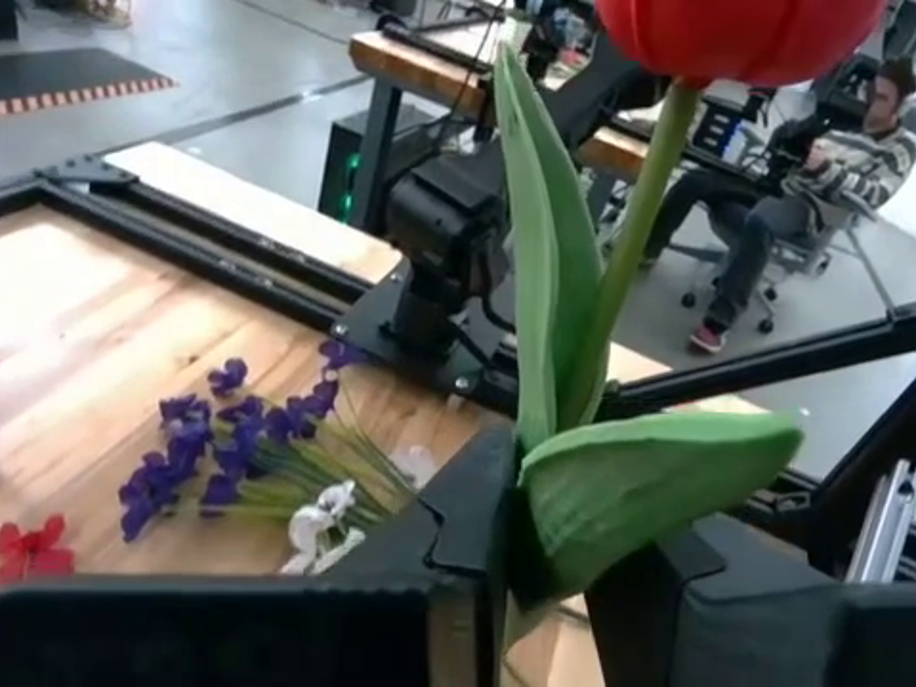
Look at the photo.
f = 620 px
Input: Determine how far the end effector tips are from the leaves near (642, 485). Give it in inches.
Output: about 1.6 inches
